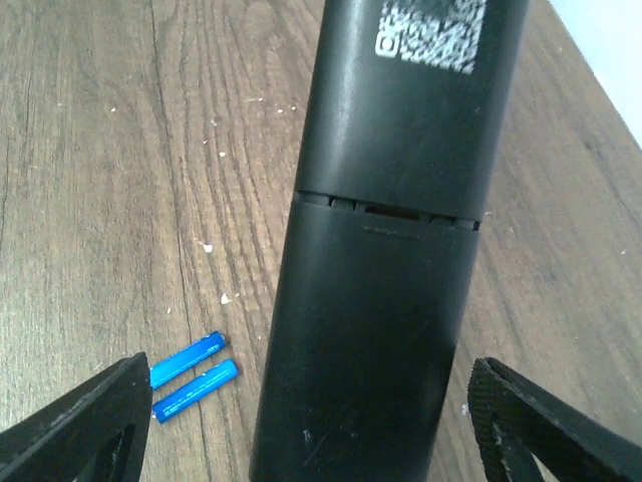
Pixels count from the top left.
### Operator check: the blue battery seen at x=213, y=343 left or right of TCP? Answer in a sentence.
For alignment with the blue battery seen at x=213, y=343, the direction of travel is left.

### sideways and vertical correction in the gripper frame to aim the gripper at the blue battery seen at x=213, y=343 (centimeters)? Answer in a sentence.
The alignment correction needed for the blue battery seen at x=213, y=343 in gripper coordinates is 5.8 centimeters left and 6.4 centimeters down.

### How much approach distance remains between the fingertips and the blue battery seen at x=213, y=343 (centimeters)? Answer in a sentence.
For the fingertips to be even with the blue battery seen at x=213, y=343, the arm must advance 9.0 centimeters.

